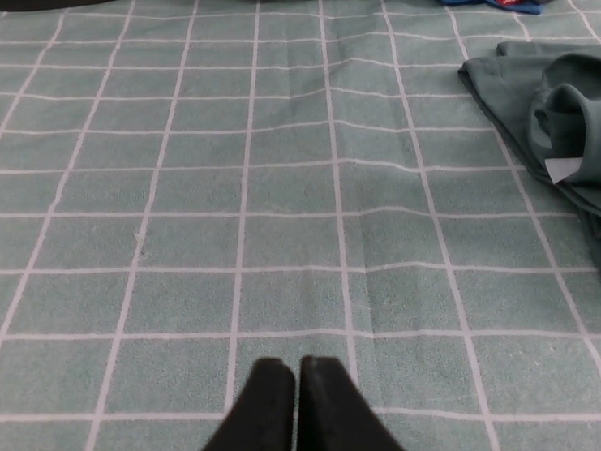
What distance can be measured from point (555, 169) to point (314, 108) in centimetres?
14.8

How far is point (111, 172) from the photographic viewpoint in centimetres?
39.0

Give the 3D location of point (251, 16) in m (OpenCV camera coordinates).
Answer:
(-0.036, -0.156, 0.545)

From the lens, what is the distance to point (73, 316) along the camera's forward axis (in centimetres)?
30.7

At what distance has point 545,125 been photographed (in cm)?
38.0

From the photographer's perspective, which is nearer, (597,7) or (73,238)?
(73,238)

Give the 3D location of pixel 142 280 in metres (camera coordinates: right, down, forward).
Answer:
(-0.070, 0.024, 0.324)

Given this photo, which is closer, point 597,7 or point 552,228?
point 552,228

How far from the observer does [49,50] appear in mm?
502

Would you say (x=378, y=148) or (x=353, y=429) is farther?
(x=378, y=148)

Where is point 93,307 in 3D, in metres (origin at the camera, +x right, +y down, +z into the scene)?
(-0.089, 0.035, 0.311)

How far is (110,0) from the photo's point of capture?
568mm

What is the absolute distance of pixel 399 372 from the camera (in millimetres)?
286

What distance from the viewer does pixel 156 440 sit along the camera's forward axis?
260 mm

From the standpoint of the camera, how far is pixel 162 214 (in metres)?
0.36

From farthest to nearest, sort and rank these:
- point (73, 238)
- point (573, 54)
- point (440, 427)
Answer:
point (573, 54), point (73, 238), point (440, 427)

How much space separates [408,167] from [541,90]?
0.09 metres

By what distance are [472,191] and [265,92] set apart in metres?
0.15

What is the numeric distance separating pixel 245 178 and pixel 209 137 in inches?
1.92

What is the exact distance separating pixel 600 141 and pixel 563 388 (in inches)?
4.43

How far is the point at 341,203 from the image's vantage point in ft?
1.21

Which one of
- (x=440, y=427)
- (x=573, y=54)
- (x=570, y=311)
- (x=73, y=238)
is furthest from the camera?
(x=573, y=54)
